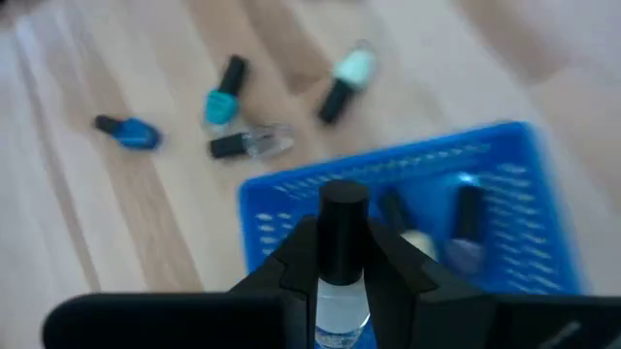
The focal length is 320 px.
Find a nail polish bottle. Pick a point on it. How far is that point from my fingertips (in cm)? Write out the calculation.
Where the fingertips would meet: pixel (340, 229), depth ≈ 10.9 cm
Nail polish bottle: pixel (134, 134), depth ≈ 24.9 cm
Ahead = object depth - fingertip depth = 24.9 - 10.9 = 14.0 cm
Right of the fingertips ≈ -15.1 cm
Down from the fingertips ≈ -5.2 cm
Total distance = sqrt(ahead^2 + right^2 + down^2) = sqrt(14.0^2 + (-15.1)^2 + (-5.2)^2) = 21.2 cm
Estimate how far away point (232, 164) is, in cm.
24.1
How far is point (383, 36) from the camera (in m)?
0.225
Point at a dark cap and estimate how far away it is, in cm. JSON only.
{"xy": [227, 146], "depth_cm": 22.9}
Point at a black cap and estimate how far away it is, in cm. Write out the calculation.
Location: (342, 221)
Edges: (343, 180), (343, 285)
Size in the image = 285 - 180 = 105 px
Physical size ≈ 3.0 cm
Distance from the camera = focal length * physical size / size in the image = 320 * 3.0 / 105 = 9.1 cm
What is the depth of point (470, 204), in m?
0.186
